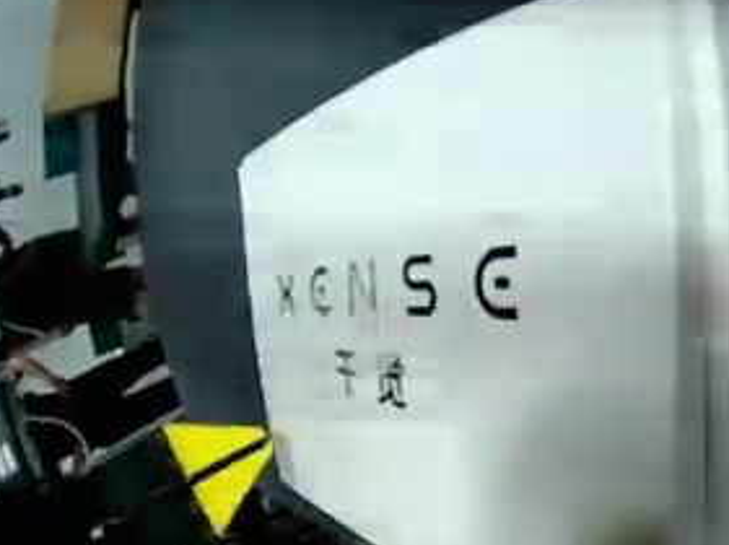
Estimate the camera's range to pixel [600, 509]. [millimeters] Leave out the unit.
87
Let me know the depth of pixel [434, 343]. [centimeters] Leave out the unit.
12.4
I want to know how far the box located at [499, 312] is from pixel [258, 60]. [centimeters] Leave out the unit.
27.6
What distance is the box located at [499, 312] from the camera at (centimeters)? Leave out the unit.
10.5
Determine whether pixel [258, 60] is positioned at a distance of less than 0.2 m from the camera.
no
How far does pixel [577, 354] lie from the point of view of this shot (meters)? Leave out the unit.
0.090
